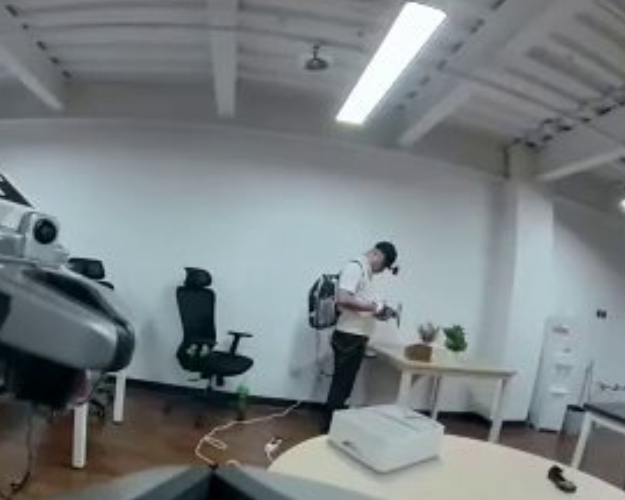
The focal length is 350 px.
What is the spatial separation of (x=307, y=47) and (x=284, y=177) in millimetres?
1145

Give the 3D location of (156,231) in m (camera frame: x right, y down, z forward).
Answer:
(-1.397, -0.197, 2.992)

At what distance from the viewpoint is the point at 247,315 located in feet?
10.245

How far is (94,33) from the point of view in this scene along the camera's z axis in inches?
86.82

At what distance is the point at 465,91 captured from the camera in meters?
2.516

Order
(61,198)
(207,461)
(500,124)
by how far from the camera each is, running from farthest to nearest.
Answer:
1. (500,124)
2. (61,198)
3. (207,461)

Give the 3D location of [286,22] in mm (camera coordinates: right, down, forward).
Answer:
(-106, -1591, 2308)

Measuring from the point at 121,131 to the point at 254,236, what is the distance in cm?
164.3

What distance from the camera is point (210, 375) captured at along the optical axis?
2.584m

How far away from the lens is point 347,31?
2396 mm

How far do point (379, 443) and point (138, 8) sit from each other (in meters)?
2.814

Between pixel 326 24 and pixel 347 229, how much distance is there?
1.732 m

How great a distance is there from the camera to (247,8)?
2.153 m

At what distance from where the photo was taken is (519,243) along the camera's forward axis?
3.479 meters

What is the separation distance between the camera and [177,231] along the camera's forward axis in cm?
303.5

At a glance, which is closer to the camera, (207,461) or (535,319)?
(207,461)

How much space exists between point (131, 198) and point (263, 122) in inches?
55.64

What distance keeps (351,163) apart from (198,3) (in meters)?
1.932

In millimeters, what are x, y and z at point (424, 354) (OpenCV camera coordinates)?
(842, 746, 2575)

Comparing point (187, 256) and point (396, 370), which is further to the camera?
point (396, 370)

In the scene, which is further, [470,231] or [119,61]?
[470,231]

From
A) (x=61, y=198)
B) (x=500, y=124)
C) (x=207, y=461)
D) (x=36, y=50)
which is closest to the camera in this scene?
(x=207, y=461)

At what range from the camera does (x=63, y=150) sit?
9.336 feet
